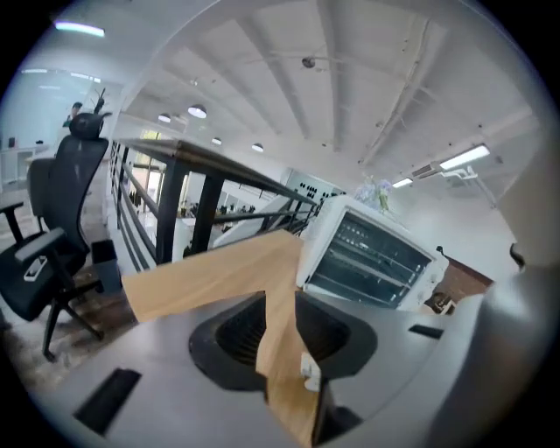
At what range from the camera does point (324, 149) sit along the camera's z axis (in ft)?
18.187

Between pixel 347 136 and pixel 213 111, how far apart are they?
20.118 ft

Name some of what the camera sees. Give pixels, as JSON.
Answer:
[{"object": "wire racks", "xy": [372, 255]}]

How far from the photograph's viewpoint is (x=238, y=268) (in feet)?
1.152

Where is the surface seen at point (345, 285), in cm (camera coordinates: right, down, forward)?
(20.4, 18.4, 35.9)

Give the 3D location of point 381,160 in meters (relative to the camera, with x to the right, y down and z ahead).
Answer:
(3.847, -2.466, 3.916)

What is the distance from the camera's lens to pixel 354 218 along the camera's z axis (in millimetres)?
297

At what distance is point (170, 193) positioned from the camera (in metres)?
0.301

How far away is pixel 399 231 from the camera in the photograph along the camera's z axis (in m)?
0.252

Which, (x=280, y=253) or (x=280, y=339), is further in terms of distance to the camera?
(x=280, y=253)

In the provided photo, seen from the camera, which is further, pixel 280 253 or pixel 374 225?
pixel 280 253

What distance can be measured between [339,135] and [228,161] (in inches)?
210.95

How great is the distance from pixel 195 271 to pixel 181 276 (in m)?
0.035

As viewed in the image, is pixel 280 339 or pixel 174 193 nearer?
pixel 280 339

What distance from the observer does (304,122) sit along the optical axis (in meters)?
4.394

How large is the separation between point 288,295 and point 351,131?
201.03 inches

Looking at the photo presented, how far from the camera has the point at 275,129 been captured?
554.3cm

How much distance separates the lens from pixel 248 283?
1.009ft
